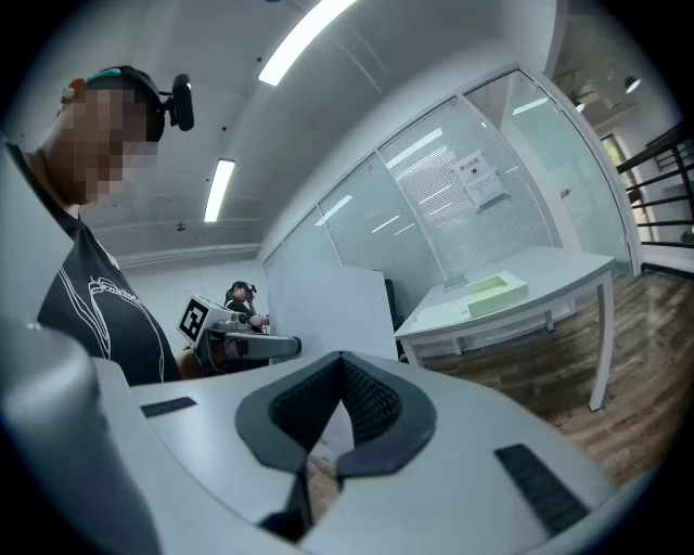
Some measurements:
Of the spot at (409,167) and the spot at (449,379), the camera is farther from the spot at (409,167).
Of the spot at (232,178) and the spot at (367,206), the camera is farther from the spot at (232,178).
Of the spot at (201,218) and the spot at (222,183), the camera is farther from the spot at (201,218).
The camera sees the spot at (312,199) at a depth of 241 cm.
